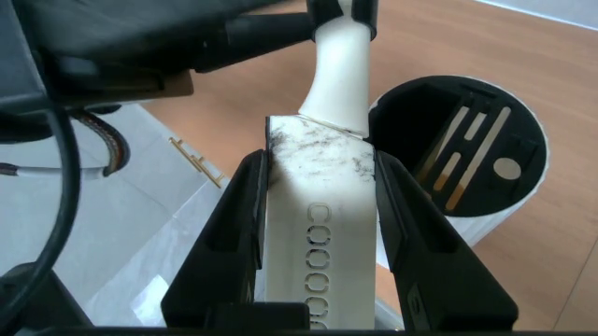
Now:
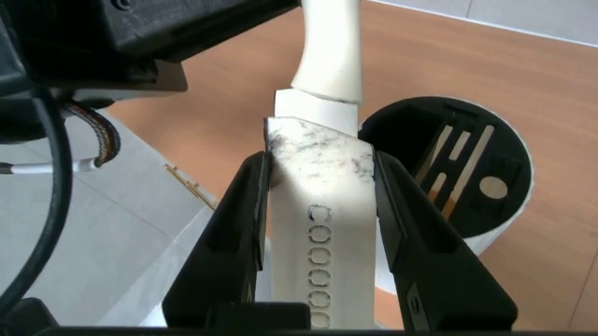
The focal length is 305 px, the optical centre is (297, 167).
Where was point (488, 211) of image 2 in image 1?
[500, 191]
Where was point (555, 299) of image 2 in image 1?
[552, 281]
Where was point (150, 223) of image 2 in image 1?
[152, 197]
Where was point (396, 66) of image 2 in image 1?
[408, 47]
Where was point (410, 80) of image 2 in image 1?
[421, 62]
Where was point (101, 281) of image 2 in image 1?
[103, 251]
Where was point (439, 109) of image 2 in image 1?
[456, 89]
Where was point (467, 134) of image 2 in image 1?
[483, 116]
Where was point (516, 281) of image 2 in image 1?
[516, 263]
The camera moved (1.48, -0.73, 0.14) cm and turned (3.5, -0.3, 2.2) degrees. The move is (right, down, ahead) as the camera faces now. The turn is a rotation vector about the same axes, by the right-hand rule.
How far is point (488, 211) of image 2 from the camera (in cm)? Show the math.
Same point in image 1: (500, 191)
Lens distortion: small
With the camera's turn undone = (500, 191) rotated by (-3.5, 0.3, -2.2) degrees = (505, 202)
Disparity in x = 505 - 488 = 17 px
Pixels from centre = 505 - 297 = 208 px
Depth = (focal length * move right - pixels from centre * move ahead) / disparity = (305 * 1.48 - 208 * 0.14) / 17 = (451.4 - 29.12) / 17 = 422.28 / 17 = 24.8 cm
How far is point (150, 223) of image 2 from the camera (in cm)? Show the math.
Same point in image 1: (152, 197)
Lens distortion: small
With the camera's turn undone = (152, 197) rotated by (-3.5, 0.3, -2.2) degrees = (154, 221)
Disparity in x = 154 - 150 = 4 px, too small to triangulate
Depth by eye ≈ 122.7 cm
